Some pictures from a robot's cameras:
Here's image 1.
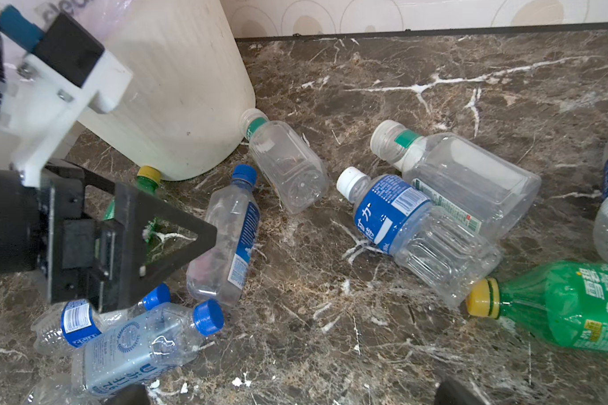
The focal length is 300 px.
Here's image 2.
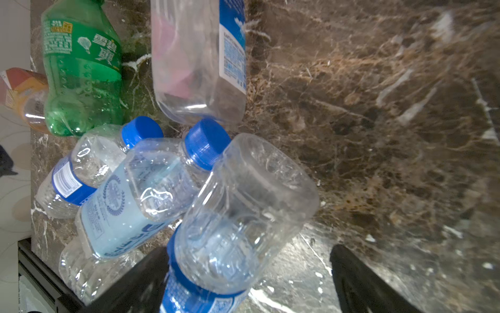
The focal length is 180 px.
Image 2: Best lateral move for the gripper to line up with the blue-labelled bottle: left.
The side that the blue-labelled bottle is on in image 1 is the right.
